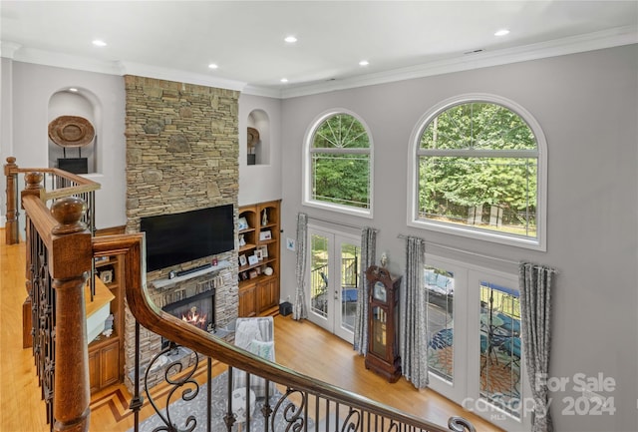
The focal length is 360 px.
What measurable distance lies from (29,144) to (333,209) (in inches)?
177

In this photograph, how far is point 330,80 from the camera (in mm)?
6215

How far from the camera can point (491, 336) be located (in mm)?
4848

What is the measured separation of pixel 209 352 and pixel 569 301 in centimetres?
444

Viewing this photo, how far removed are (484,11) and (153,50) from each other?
3.70 metres

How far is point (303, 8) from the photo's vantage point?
312 cm

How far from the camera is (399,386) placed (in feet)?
18.0

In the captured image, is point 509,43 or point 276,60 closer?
point 509,43

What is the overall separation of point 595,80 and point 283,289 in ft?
20.6

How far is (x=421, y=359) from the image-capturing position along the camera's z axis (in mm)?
5398

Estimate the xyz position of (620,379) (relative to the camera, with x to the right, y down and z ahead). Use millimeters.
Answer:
(3187, 1728, 3854)

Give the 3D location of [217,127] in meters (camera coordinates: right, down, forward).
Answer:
(-1.77, -1.55, 6.38)

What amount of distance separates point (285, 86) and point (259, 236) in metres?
3.02

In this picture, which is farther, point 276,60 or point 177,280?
point 177,280

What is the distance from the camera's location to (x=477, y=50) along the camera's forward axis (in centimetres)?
434

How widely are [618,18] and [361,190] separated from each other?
3.90 m

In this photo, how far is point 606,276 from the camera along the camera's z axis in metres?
3.88

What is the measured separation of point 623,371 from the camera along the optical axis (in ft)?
12.6

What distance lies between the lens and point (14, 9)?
3201mm

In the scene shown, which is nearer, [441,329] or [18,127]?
[18,127]

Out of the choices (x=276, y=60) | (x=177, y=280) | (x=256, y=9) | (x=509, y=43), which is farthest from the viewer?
(x=177, y=280)

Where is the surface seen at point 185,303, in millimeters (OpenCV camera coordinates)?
(-2282, 1504, 6250)

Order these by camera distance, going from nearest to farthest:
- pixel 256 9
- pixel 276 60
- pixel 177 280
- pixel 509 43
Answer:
pixel 256 9
pixel 509 43
pixel 276 60
pixel 177 280
